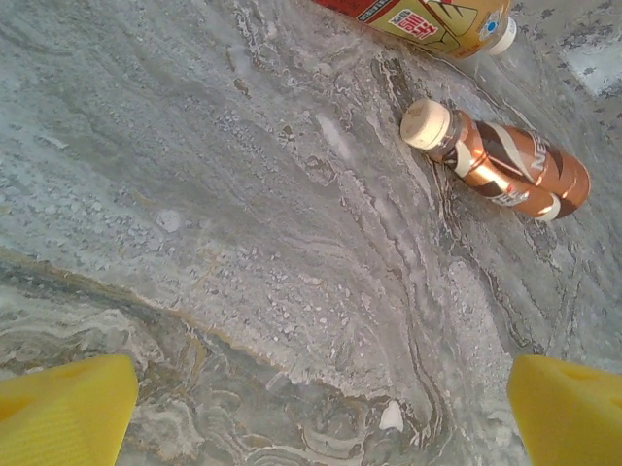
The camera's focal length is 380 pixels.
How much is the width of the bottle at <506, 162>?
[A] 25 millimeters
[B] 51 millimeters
[B]
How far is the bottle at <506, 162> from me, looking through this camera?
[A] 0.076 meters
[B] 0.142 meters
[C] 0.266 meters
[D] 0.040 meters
[C]
